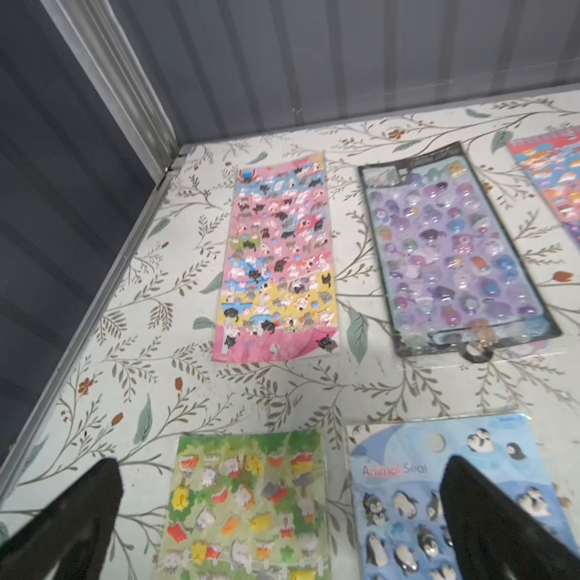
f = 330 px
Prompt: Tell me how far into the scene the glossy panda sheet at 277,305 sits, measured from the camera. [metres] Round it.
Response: 0.26

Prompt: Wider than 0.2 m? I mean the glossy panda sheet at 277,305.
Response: no

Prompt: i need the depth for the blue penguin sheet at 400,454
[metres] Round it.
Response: 0.18

